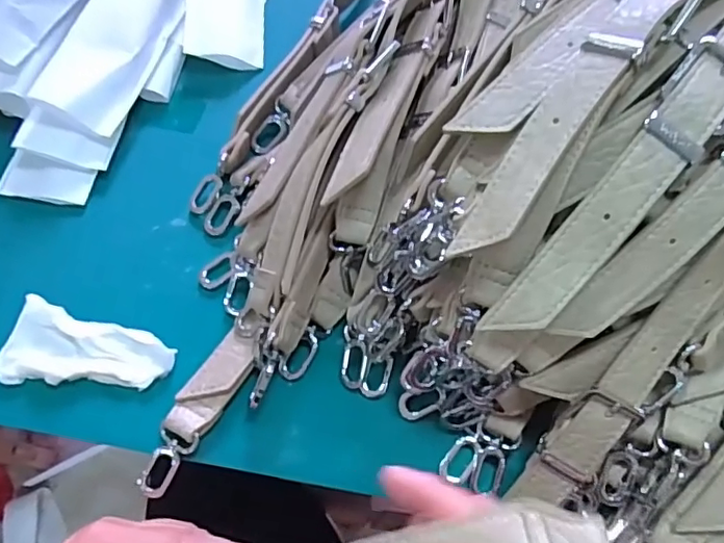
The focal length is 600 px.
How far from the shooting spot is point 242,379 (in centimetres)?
34.7

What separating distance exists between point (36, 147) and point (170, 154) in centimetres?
8.3

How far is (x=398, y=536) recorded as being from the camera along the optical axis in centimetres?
22.8

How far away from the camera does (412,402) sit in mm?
347

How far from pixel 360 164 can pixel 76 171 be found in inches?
8.31

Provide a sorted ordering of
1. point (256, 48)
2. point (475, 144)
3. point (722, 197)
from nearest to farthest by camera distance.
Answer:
1. point (722, 197)
2. point (475, 144)
3. point (256, 48)

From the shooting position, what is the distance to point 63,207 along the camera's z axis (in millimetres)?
410

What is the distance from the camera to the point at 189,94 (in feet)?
1.477

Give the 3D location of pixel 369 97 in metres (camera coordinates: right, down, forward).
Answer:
(0.005, -0.101, 0.346)

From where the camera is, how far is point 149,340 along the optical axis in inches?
14.17

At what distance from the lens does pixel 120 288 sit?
1.277 ft

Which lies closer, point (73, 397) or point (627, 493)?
point (627, 493)

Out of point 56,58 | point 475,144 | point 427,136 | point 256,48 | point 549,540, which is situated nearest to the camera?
point 549,540

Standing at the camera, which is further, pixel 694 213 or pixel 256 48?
pixel 256 48

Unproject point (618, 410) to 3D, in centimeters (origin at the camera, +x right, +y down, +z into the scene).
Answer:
(12.5, 6.8, 28.4)

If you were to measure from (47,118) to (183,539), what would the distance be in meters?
0.293

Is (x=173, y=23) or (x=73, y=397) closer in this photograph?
(x=73, y=397)

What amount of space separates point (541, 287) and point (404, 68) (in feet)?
0.550

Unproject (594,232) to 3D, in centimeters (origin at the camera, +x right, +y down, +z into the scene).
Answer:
(10.0, -1.7, 25.0)

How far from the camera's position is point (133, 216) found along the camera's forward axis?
40.8 cm

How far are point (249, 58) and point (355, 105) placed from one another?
0.517ft

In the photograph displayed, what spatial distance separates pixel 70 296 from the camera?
38.1 cm

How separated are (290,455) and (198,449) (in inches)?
2.00
